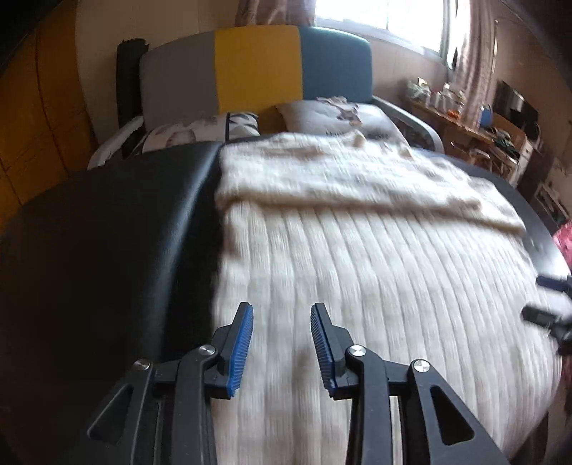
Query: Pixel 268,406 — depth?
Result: Its depth is about 9.7 cm.
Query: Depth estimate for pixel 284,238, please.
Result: Approximately 17.4 cm.
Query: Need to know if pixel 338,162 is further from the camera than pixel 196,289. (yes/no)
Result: Yes.
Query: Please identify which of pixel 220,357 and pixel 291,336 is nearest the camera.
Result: Pixel 220,357 sits closer.
